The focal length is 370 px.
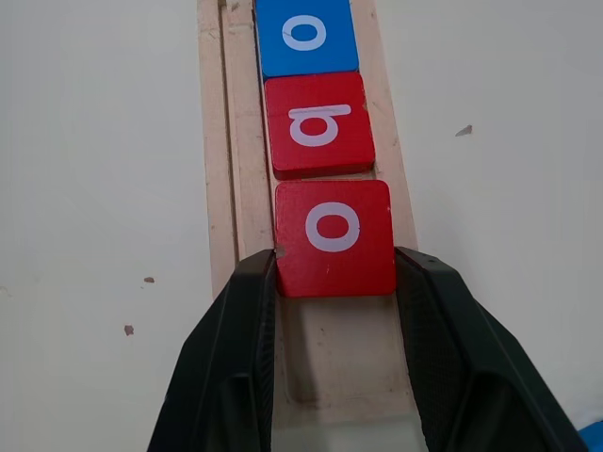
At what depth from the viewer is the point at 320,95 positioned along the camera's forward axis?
0.394 feet

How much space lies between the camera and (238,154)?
0.399ft

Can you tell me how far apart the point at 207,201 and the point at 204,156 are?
15mm

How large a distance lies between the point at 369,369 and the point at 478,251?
54mm

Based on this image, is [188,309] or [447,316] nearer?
[447,316]

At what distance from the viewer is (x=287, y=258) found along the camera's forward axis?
94 millimetres

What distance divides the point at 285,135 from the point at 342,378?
2.95 inches

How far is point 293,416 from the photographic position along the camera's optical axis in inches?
4.09

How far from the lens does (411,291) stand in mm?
86

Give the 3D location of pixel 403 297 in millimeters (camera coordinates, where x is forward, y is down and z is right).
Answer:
(91, 18, 26)

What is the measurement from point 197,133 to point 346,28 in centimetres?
6.2

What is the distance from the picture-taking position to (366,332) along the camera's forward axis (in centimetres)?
10.8

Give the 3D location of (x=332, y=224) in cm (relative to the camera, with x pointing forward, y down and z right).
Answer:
(9.5, 0.0, 0.9)

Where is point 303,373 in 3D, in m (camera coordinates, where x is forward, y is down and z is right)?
(0.106, 0.042, 0.002)

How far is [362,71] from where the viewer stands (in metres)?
0.126

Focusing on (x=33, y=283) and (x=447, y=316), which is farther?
(x=33, y=283)

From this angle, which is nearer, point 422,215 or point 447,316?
point 447,316

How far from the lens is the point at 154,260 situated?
12.1 centimetres

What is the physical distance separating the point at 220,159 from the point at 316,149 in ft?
0.105

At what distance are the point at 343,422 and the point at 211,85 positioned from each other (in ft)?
0.375

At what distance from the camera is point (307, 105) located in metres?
0.119
